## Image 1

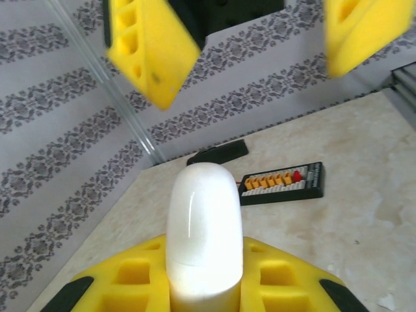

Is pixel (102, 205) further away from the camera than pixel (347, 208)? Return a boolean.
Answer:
True
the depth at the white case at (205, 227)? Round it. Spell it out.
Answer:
Six centimetres.
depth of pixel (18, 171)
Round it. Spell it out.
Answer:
Fifty-five centimetres.
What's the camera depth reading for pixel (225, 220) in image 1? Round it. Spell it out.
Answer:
Six centimetres.
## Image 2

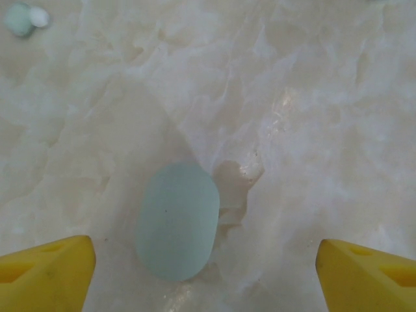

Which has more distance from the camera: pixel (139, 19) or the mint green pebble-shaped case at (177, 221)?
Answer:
Pixel (139, 19).
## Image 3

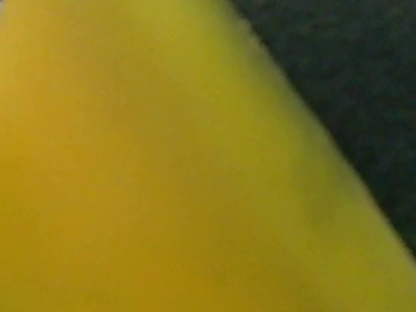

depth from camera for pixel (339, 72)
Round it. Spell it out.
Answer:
Three centimetres.
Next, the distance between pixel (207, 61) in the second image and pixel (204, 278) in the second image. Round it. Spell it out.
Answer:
Thirteen centimetres.
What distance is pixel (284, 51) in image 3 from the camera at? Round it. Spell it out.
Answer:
Three centimetres.
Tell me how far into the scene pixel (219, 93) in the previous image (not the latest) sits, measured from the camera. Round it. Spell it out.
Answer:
Sixteen centimetres.
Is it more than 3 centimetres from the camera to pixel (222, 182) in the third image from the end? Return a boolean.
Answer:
True
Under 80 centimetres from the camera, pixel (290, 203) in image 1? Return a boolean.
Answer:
True
